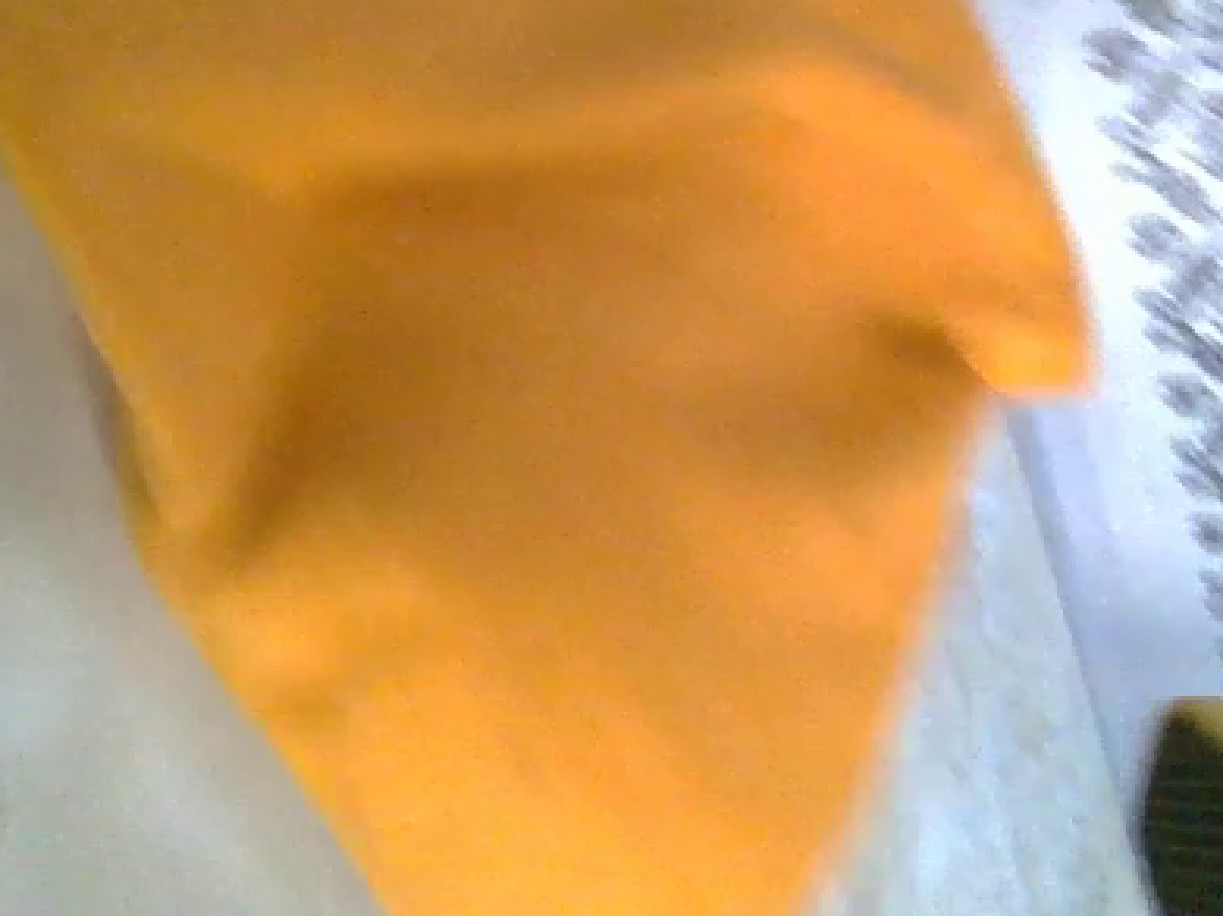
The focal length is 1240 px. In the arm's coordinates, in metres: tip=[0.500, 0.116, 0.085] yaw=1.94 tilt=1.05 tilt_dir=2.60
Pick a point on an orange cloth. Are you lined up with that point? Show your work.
Orange cloth: pixel (537, 10)
Going straight down, the gripper lands at: (44, 653)
Offset right in the picture ≈ 0.048 m
Offset up in the picture ≈ 0.080 m
Picture right, in the arm's axes = (cos(yaw), sin(yaw)) = (cos(1.94), sin(1.94)) = (-0.361, 0.933)
Picture up, in the arm's axes = (-sin(yaw), cos(yaw)) = (-0.933, -0.361)
Move = offset right × picture right + offset up × picture up = 0.048 × (-0.361, 0.933) + 0.080 × (-0.933, -0.361) = (-0.092, 0.016) m
New position = tip + move = (0.500, 0.116) + (-0.092, 0.016) = (0.408, 0.132) m
Length of the move = √((-0.092)² + 0.016²) = 0.093 m
Lined up (within 0.02 m)? 0.093 ≥ 0.02, so no
